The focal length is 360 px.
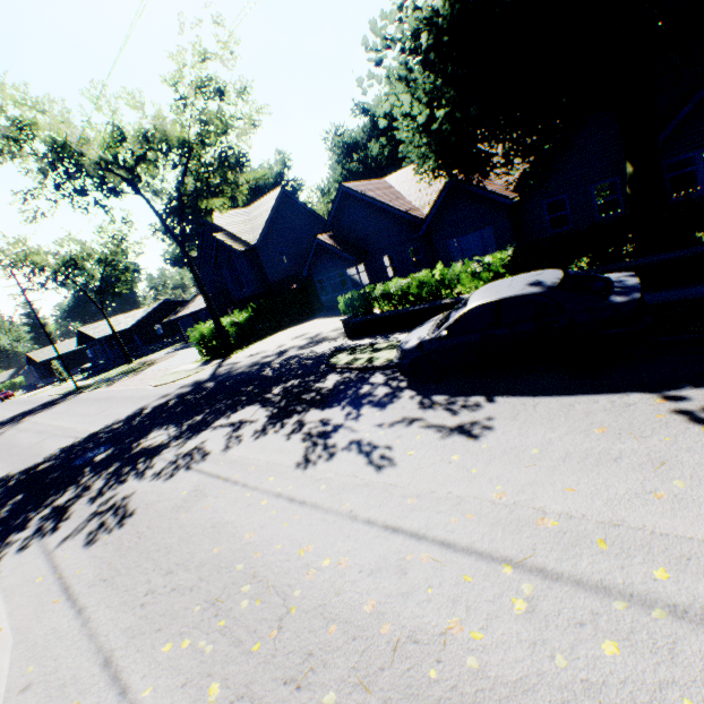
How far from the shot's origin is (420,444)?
236 inches

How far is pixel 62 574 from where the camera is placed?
5.96 meters

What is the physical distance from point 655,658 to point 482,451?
286 centimetres

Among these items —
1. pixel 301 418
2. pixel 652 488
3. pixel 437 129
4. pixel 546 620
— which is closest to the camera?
pixel 546 620

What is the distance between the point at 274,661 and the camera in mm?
3363

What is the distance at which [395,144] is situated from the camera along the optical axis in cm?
5582

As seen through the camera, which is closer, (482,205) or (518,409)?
(518,409)

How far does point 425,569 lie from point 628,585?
1.72 m

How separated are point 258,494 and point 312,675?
3362 millimetres

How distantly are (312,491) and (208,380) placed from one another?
13.2 metres

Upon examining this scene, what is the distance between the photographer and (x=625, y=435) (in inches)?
182

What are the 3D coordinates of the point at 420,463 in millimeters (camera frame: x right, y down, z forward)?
(1033, 1690, 5504)

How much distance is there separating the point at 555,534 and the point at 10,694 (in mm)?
6161

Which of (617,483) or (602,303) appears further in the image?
(602,303)

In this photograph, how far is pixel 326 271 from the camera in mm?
26355

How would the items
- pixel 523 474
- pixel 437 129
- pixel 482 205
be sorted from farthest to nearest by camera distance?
pixel 482 205 → pixel 437 129 → pixel 523 474

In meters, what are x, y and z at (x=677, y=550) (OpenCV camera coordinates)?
(2.78, 1.70, 3.13)

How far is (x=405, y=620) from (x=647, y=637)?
1.82 metres

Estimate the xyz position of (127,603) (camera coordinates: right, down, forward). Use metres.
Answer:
(-2.96, 3.31, 4.75)

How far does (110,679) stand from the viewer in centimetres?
376

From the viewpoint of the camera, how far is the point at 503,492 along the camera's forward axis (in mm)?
4387

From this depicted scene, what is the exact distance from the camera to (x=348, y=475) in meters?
5.83

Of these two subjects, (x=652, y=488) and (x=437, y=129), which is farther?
(x=437, y=129)
